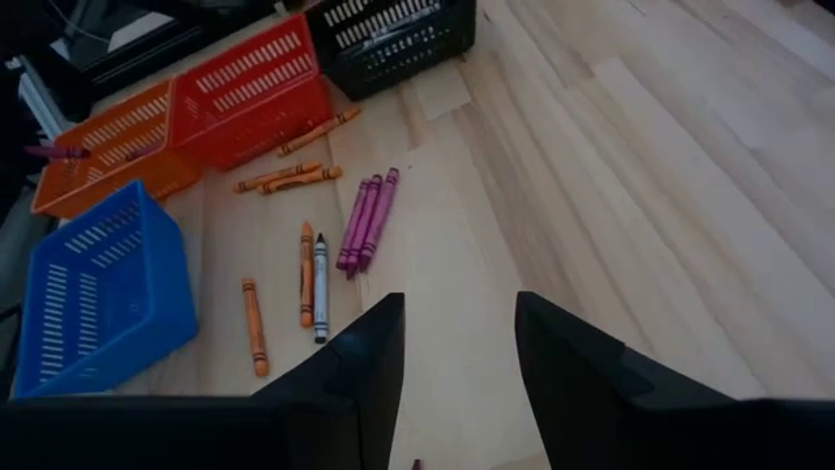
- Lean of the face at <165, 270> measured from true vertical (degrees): 12 deg
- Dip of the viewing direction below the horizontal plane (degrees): 55 deg
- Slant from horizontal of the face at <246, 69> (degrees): 78 deg
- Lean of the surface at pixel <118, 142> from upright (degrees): 15 deg
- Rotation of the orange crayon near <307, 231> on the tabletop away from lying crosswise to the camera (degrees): 81 deg
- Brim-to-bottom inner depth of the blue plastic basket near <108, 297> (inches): 2.1 in
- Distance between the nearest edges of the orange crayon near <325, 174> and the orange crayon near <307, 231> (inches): 1.8 in
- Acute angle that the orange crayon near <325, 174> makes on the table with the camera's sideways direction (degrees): 2 deg
